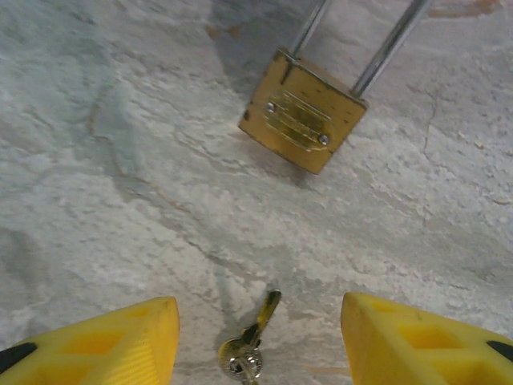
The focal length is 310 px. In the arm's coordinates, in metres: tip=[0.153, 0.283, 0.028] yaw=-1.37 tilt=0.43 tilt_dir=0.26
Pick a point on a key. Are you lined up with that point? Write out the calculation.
Key: at (250, 346)
Where the gripper would land: (262, 295)
Error right in the image ≈ -0.004 m
Error up in the image ≈ -0.018 m
Image right, in the arm's axes = (cos(yaw), sin(yaw)) = (cos(-1.37), sin(-1.37)) = (0.199, -0.980)
Image up, in the arm's axes = (-sin(yaw), cos(yaw)) = (0.980, 0.199)
Move = error right · image right + error up · image up = -0.004 · (0.199, -0.980) + (-0.018) · (0.980, 0.199) = (-0.018, 0.000) m
Goal = tip + move = (0.153, 0.283) + (-0.018, 0.000) = (0.135, 0.283) m
Distance to move = √((-0.018)² + 0.000²) = 0.018 m
Lined up (within 0.02 m)? 0.018 < 0.02, so yes
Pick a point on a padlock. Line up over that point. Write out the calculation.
Padlock: at (302, 111)
Where the gripper would land: (262, 295)
Error right in the image ≈ 0.013 m
Error up in the image ≈ 0.058 m
Image right, in the arm's axes = (cos(yaw), sin(yaw)) = (cos(-1.37), sin(-1.37)) = (0.199, -0.980)
Image up, in the arm's axes = (-sin(yaw), cos(yaw)) = (0.980, 0.199)
Move = error right · image right + error up · image up = 0.013 · (0.199, -0.980) + 0.058 · (0.980, 0.199) = (0.059, -0.001) m
Goal = tip + move = (0.153, 0.283) + (0.059, -0.001) = (0.212, 0.282) m
Distance to move = √(0.059² + (-0.001)²) = 0.059 m
Lined up before moving (within 0.02 m)? 0.059 ≥ 0.02, so no
